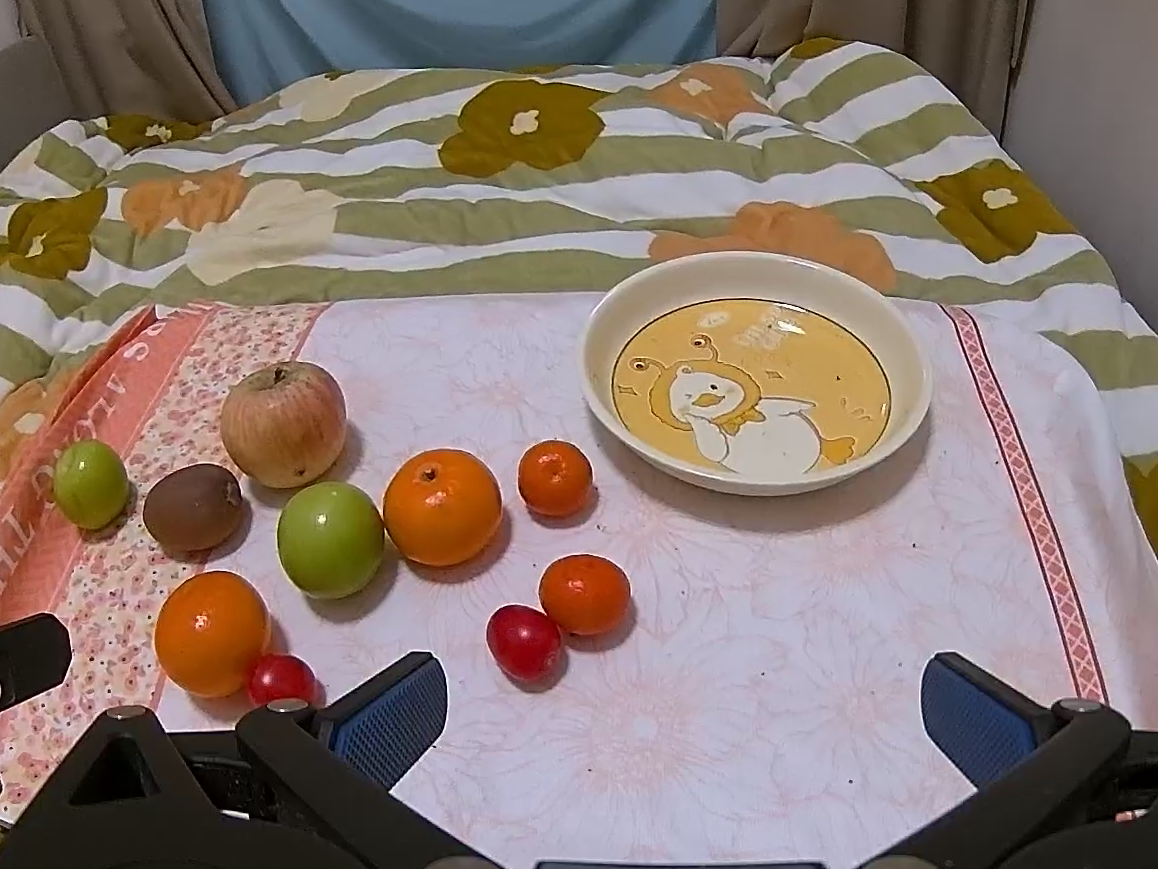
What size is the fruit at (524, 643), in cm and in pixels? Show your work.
Real span ≈ 3.7 cm
Opposite edges: (493, 613), (555, 674)
Span in pixels = sqrt((555 - 493)^2 + (674 - 613)^2) = 87 px
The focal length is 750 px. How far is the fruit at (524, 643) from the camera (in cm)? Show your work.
Depth = focal length * real span / span in pixels = 750 * 3.7 / 87 = 31.9 cm
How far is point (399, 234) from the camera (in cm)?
87.2
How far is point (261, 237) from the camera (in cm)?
86.2
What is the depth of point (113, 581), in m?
0.339
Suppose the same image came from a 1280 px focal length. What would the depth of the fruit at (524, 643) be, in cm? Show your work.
Depth = focal length * real span / span in pixels = 1280 * 3.7 / 87 = 54.4 cm
